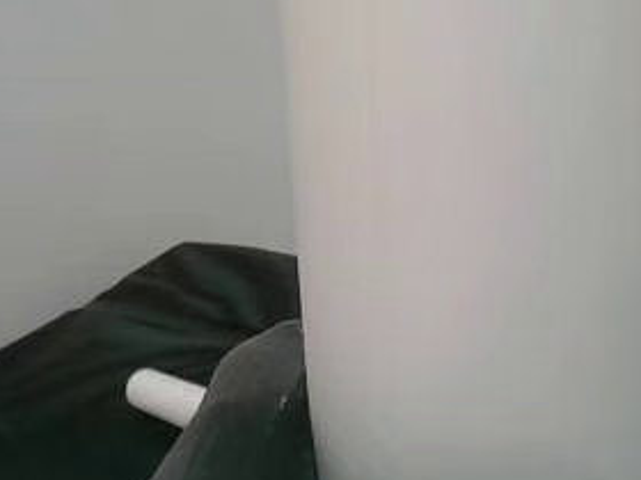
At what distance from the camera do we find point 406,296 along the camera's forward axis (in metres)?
0.062

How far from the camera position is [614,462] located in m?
0.061

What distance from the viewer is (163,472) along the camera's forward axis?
69 mm

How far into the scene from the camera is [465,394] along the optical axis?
62 millimetres

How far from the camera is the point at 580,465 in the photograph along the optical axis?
6.1 cm

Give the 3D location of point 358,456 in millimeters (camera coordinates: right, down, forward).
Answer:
(3, 16, 67)

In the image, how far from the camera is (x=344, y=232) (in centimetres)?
6.4

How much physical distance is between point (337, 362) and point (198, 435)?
0.013 meters

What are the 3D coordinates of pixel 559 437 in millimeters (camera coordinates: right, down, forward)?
(16, 13, 61)

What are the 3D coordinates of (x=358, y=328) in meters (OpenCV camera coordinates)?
(0.003, 0.006, 0.065)

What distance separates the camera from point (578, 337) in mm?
60

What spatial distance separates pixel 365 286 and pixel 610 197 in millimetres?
17

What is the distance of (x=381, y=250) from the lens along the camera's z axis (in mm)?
62

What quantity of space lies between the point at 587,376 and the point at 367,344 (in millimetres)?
15

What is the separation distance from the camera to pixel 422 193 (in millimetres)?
60
